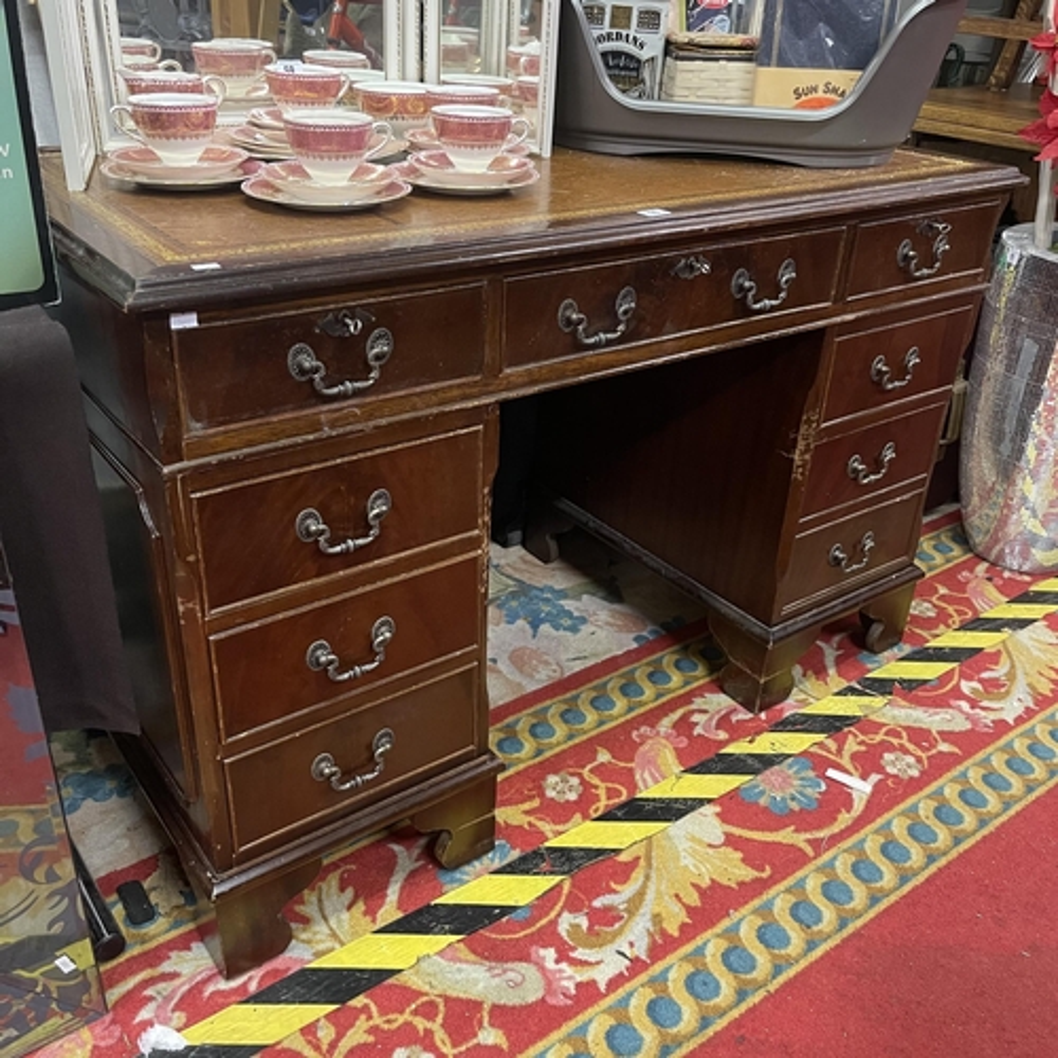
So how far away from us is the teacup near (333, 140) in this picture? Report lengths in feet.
5.5

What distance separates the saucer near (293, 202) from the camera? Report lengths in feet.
5.5

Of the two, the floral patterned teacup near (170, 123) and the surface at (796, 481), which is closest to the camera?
floral patterned teacup near (170, 123)

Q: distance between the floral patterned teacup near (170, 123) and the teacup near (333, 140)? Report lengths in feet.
0.6

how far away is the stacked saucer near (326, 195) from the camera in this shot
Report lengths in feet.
5.5

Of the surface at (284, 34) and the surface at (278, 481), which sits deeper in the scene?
surface at (284, 34)

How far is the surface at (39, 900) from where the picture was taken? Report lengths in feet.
5.6

